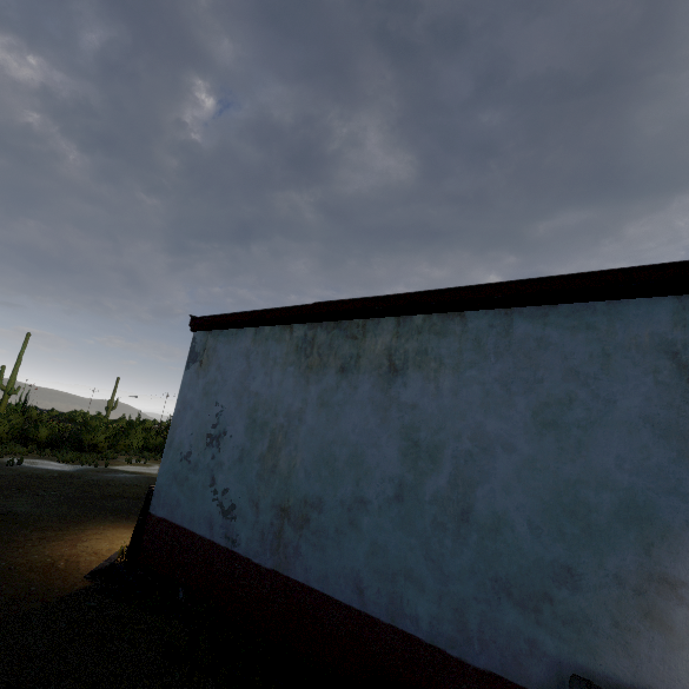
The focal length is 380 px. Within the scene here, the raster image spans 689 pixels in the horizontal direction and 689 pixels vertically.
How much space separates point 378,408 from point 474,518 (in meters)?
1.46

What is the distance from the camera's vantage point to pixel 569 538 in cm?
306

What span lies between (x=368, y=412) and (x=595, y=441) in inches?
85.8

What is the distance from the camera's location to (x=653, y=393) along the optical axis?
3.05 metres

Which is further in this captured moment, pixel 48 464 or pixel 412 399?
pixel 48 464

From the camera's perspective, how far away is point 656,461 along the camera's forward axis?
2.92 meters

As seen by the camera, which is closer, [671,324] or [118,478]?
[671,324]

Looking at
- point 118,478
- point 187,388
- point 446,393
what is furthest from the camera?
point 118,478

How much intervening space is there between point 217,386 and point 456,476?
4042mm

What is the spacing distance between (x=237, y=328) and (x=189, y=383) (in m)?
1.41

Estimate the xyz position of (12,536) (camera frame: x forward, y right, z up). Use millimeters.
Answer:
(6572, -6013, -3480)

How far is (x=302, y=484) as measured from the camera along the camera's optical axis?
15.2ft

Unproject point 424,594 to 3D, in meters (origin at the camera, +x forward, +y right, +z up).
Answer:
(3.51, 0.74, -2.33)

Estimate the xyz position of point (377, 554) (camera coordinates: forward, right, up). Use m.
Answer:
(3.87, 0.33, -2.16)

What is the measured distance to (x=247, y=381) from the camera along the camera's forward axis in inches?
226

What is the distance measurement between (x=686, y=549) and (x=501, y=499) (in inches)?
47.7

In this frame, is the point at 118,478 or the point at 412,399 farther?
the point at 118,478

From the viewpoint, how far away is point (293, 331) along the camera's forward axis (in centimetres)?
549

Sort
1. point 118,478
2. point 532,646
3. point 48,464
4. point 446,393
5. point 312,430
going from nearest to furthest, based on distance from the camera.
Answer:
point 532,646
point 446,393
point 312,430
point 118,478
point 48,464

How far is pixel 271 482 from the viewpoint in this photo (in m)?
4.90

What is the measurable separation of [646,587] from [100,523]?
970cm

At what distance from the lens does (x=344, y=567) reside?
4.02 meters

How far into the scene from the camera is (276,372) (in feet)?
17.9
